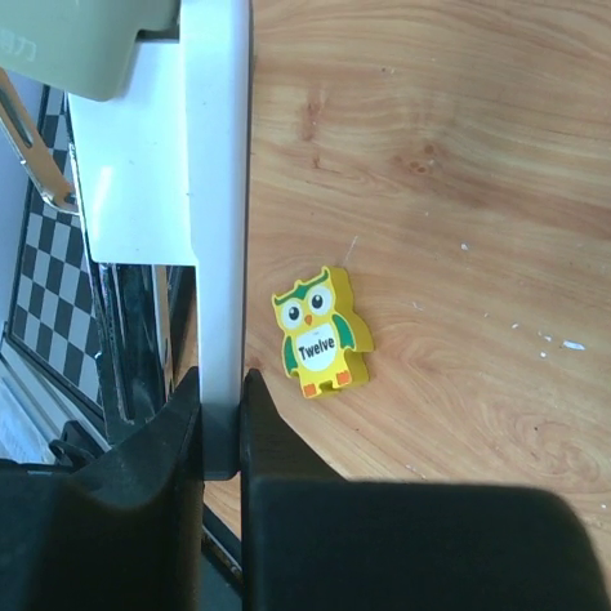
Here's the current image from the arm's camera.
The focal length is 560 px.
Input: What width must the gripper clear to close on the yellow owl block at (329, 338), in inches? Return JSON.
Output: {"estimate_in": 2.0}
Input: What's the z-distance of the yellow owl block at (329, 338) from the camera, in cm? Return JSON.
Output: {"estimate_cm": 31.7}
